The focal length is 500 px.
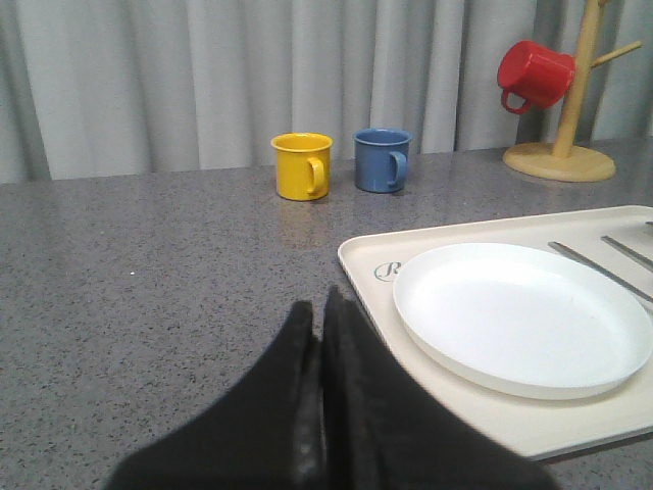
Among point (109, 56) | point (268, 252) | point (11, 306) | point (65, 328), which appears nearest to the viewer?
point (65, 328)

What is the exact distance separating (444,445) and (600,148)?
90.2 centimetres

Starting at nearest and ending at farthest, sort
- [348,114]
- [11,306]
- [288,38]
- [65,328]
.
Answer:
[65,328], [11,306], [288,38], [348,114]

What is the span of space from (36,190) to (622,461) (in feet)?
2.259

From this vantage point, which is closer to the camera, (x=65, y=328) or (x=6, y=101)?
(x=65, y=328)

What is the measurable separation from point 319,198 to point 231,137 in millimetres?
184

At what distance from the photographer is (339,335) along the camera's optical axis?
0.335ft

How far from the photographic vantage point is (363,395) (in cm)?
7.6

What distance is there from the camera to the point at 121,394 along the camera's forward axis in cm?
32.6

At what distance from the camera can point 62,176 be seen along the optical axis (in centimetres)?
69.7

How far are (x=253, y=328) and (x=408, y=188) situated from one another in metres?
0.352

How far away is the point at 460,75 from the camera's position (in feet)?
2.594

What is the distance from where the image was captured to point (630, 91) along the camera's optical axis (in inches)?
33.41

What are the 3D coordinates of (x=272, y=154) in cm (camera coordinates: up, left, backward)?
(10.4, 8.4, -76.7)

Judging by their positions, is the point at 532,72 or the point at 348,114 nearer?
the point at 532,72

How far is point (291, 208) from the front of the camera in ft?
1.989

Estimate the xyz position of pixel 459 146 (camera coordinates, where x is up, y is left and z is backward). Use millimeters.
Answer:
(127, -221, -839)

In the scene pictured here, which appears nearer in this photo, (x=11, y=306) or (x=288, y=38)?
(x=11, y=306)

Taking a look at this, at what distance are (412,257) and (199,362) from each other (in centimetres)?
22.9

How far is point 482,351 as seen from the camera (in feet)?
1.172

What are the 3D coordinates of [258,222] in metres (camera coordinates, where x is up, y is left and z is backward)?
(0.000, 0.079, -0.572)

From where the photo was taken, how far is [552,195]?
2.117ft

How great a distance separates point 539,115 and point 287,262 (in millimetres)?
587
